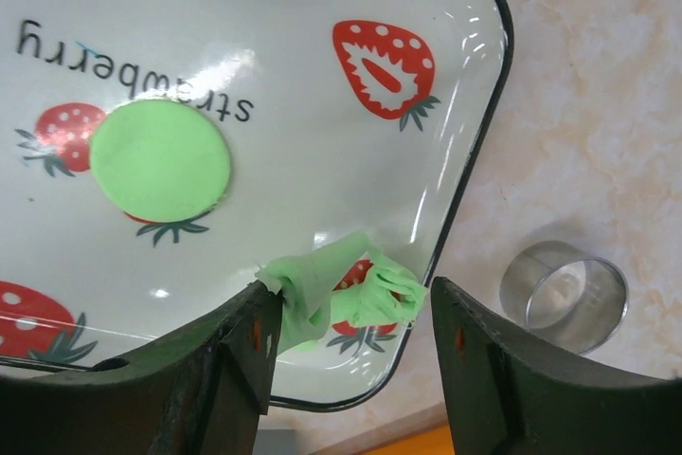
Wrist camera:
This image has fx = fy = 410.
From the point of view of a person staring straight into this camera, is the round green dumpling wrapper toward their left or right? right
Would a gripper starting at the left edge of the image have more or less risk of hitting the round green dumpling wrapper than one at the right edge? more
